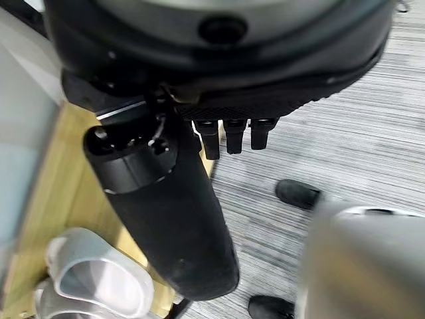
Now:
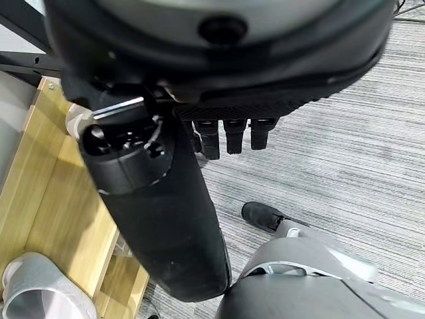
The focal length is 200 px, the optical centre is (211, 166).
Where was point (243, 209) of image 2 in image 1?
[276, 187]
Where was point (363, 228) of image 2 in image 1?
[403, 200]
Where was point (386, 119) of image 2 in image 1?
[421, 91]
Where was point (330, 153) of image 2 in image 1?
[365, 126]
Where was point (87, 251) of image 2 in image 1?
hidden
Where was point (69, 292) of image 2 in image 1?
[121, 263]
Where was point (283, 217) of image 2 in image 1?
[320, 193]
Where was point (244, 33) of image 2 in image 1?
on the gripper
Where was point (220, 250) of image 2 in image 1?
on the gripper
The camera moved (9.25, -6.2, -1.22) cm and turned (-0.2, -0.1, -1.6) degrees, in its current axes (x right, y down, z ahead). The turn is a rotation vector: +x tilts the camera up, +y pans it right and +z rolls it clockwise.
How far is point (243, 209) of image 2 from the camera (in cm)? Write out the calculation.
In image 1: (276, 187)
Lens distortion: small
Without the rotation = (276, 187) rotated by (0.2, 0.1, 1.6) degrees = (276, 188)
Disparity in x = 276 - 243 = 33 px
Pixels from centre = 276 - 211 = 65 px
Depth = (focal length * move right - pixels from centre * move ahead) / disparity = (200 * 9.25 - 65 * (-1.22)) / 33 = (1850 - (-79.3)) / 33 = 1929.3 / 33 = 58.5 cm
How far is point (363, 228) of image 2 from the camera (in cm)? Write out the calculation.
In image 1: (403, 200)
Lens distortion: small
Without the rotation = (403, 200) rotated by (0.2, 0.1, 1.6) degrees = (403, 205)
Disparity in x = 403 - 363 = 40 px
Pixels from centre = 403 - 211 = 192 px
Depth = (focal length * move right - pixels from centre * move ahead) / disparity = (200 * 9.25 - 192 * (-1.22)) / 40 = (1850 - (-234.24)) / 40 = 2084.24 / 40 = 52.1 cm
